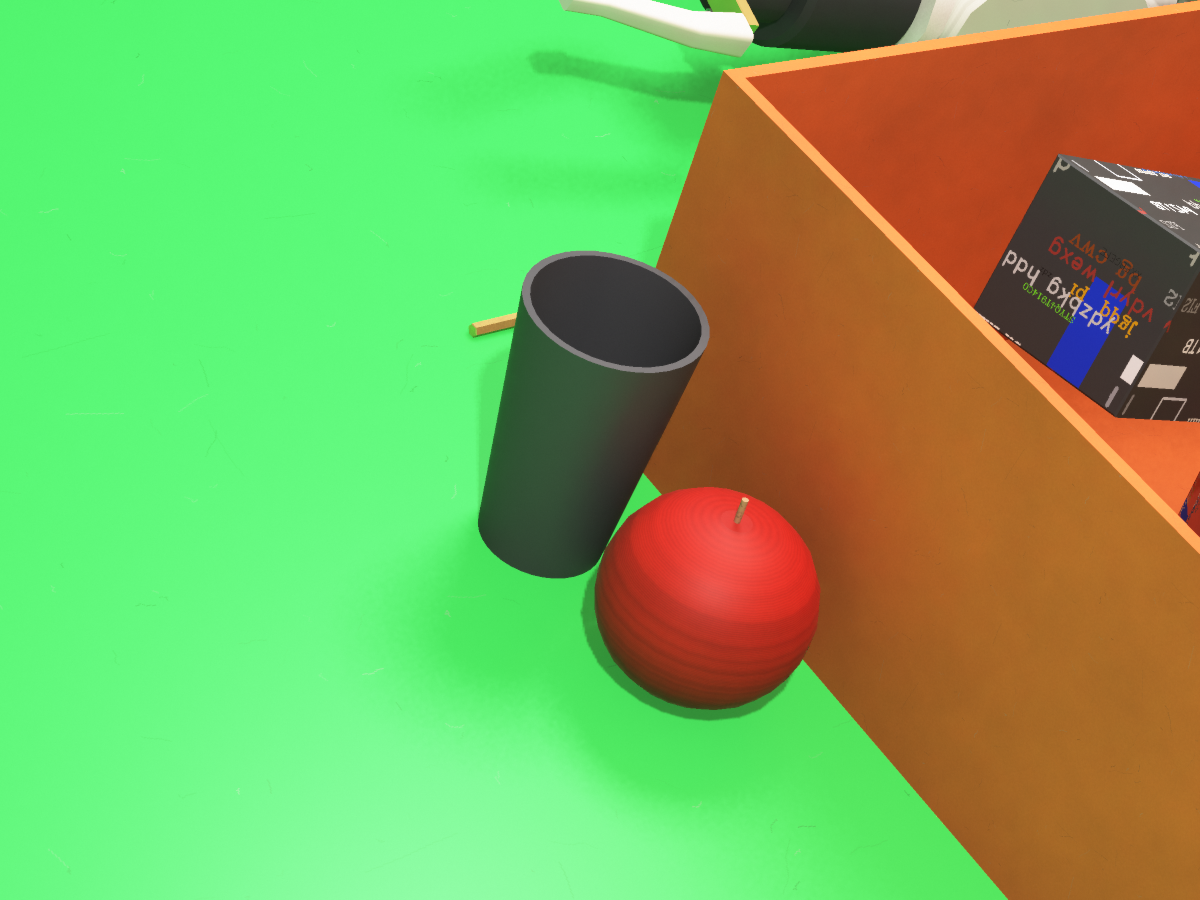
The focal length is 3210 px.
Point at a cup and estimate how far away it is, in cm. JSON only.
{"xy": [583, 405], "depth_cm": 112.8}
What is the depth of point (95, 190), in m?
1.298
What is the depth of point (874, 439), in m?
1.135
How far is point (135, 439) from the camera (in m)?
1.187
